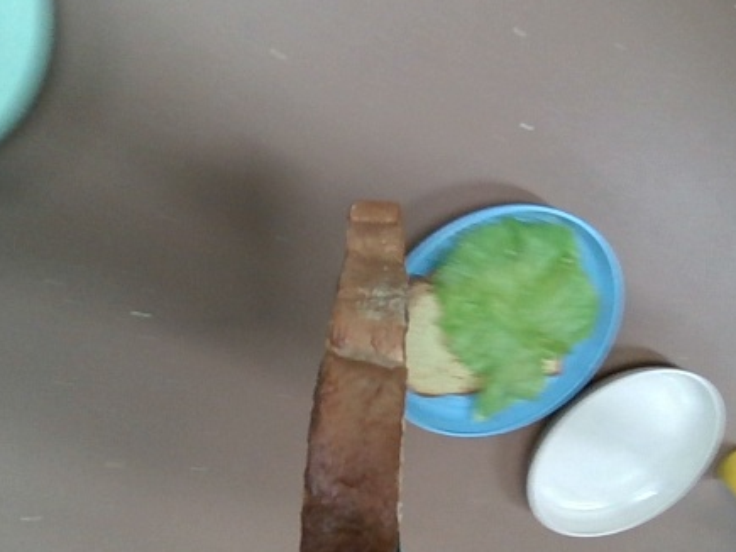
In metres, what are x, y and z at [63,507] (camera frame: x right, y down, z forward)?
(-0.233, 0.177, 0.498)

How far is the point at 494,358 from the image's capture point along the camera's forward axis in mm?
501

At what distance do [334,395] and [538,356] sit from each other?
41.5 centimetres

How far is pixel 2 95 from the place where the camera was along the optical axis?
0.36 metres

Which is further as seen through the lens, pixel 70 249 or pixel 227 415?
pixel 227 415

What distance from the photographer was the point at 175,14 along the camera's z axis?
37.0cm

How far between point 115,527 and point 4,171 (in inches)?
11.51

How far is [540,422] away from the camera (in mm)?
575

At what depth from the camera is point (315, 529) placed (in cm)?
12.0

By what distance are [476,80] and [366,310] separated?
1.054ft

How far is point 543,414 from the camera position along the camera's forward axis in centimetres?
54.3

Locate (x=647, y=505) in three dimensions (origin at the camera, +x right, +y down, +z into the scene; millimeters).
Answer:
(286, 234, 642)

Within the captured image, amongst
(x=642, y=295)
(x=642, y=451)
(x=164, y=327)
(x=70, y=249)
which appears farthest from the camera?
(x=642, y=451)

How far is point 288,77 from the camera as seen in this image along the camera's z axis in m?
0.40

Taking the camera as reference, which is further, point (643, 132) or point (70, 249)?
point (643, 132)

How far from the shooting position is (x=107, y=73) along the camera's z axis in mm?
374

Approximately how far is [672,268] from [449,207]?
0.698 ft
